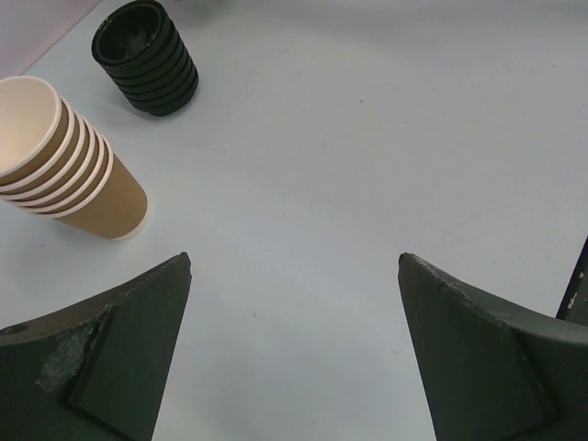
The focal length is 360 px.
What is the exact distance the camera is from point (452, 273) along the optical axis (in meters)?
0.31

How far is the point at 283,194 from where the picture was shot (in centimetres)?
36.8

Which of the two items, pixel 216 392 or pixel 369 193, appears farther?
pixel 369 193

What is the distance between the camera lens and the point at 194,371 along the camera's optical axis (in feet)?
1.02

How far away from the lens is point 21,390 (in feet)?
0.20

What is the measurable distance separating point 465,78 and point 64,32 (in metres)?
0.57

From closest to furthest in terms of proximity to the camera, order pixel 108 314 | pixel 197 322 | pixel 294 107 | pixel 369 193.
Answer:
pixel 108 314 < pixel 197 322 < pixel 369 193 < pixel 294 107

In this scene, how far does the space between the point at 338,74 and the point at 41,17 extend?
1.473 ft

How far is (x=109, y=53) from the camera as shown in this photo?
383 mm

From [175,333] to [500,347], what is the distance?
10.7 centimetres

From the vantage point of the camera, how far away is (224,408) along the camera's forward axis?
0.968ft

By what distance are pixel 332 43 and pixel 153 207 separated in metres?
0.29

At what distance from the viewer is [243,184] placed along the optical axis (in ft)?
1.25

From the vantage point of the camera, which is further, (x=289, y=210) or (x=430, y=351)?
(x=289, y=210)

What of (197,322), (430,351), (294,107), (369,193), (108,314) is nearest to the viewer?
(108,314)

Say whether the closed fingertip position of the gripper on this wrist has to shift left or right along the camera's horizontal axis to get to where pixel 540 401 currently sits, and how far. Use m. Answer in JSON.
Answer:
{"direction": "right", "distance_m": 0.046}

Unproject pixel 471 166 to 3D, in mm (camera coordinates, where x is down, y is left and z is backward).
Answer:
(-56, -172, -352)

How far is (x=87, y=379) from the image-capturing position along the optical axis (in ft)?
0.26

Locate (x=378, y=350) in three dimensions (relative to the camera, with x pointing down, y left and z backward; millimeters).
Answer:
(105, -68, -297)

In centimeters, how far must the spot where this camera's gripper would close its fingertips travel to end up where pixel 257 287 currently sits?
19.1

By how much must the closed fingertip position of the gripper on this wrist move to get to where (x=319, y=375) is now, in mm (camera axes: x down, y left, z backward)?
(108, -20, -146)

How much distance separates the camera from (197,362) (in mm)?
313

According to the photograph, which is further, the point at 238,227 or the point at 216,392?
the point at 238,227

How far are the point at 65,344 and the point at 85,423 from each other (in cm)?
2.1

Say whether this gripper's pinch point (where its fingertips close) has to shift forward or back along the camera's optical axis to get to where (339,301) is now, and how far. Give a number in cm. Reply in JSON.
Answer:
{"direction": "forward", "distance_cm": 16.8}

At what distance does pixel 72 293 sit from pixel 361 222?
0.30 m

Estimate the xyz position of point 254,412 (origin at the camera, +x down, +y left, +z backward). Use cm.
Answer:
(15.4, 3.4, -29.0)
